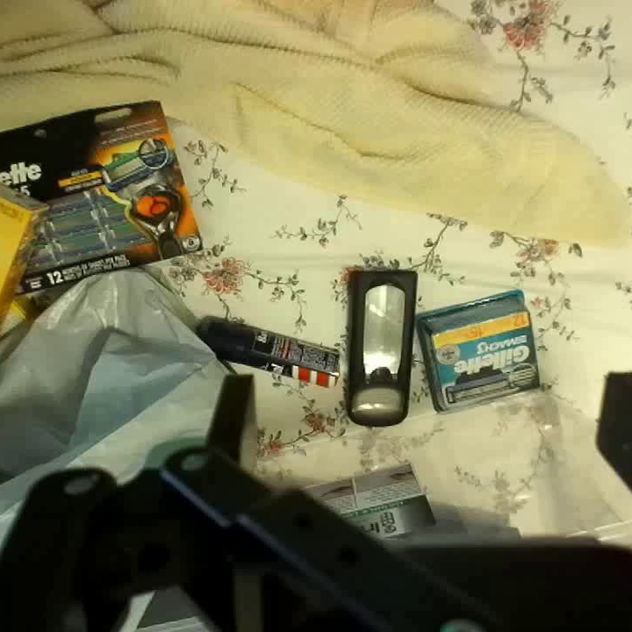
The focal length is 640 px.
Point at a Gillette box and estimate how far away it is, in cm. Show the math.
Pixel: (89, 161)
Edge pixels: (42, 121), (81, 278)
Apparent size = √((81 - 42)² + (278 - 121)²) = 162 px
Actual size ≈ 13.2 cm
Depth = focal length × actual size / apparent size = 640 × 13.2 / 162 = 52.1 cm
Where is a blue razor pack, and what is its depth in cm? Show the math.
Pixel: (476, 334)
Edge pixels: (425, 365), (534, 337)
Apparent size = √((534 - 425)² + (365 - 337)²) = 113 px
Actual size ≈ 9.9 cm
Depth = focal length × actual size / apparent size = 640 × 9.9 / 113 = 56.1 cm
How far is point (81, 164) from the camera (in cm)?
53.2
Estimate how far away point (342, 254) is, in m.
0.571
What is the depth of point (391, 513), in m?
0.463
